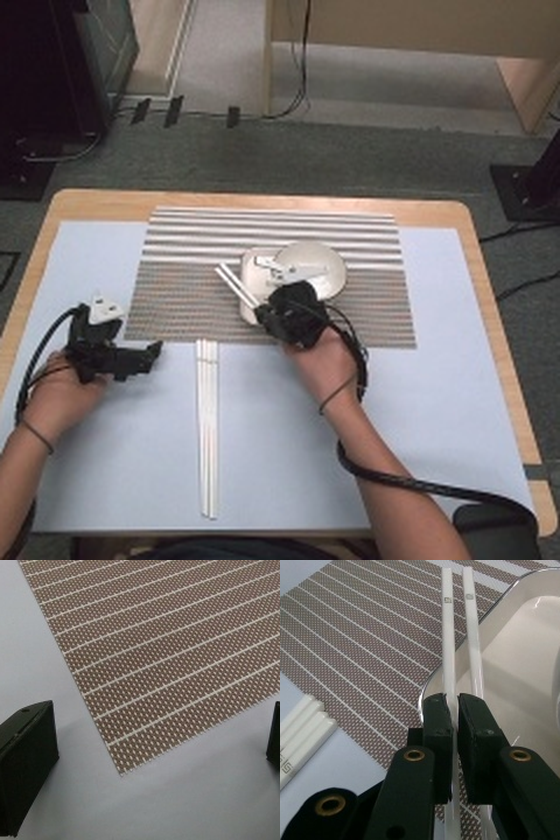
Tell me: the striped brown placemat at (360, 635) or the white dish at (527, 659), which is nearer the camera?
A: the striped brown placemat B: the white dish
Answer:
B
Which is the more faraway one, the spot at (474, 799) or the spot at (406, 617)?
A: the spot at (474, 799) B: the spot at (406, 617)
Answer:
B
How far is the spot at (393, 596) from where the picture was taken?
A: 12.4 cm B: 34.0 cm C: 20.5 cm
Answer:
C
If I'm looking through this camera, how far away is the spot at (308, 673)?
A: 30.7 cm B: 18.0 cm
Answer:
B
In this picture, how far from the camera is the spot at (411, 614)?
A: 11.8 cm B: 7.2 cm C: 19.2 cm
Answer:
C
